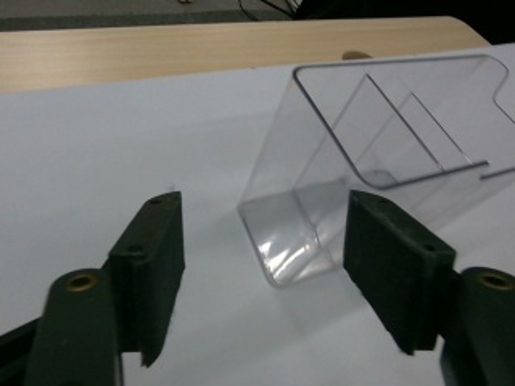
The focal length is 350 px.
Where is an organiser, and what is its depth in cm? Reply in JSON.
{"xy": [395, 129], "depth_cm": 18.5}
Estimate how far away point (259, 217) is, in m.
0.189
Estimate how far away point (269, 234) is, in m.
0.181
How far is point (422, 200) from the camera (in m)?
0.146
